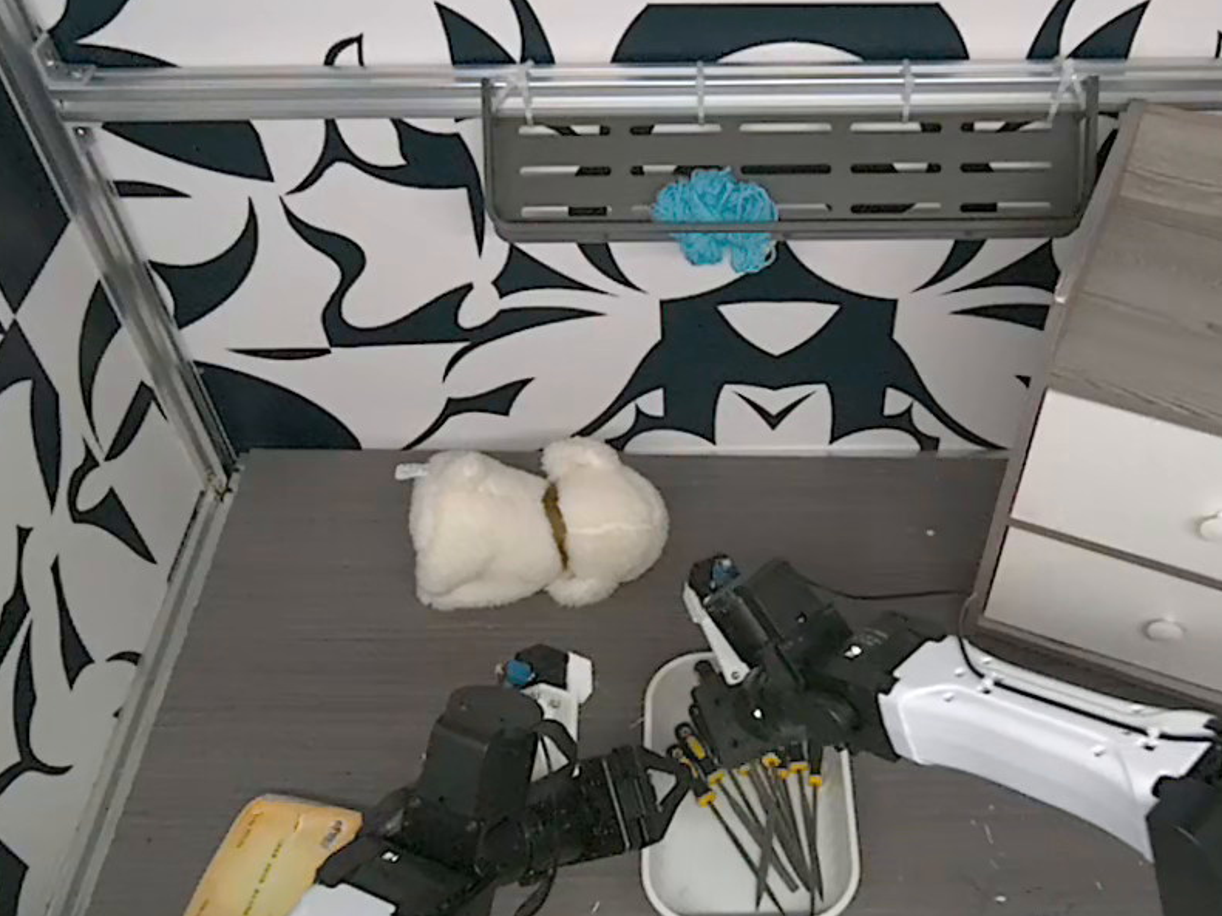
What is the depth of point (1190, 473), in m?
0.815
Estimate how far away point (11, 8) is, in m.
0.875
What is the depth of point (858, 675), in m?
0.673
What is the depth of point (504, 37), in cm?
92.4
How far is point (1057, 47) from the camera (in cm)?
94.1
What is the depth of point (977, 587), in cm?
103.7
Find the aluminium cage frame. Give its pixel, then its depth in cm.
(70, 91), 92.6 cm
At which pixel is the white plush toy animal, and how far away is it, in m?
(485, 532), 1.010 m
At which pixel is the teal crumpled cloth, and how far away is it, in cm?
(702, 195), 92.3 cm
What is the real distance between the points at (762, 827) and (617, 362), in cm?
49.6
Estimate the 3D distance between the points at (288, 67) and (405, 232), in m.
0.163
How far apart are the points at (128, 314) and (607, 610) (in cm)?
52.4
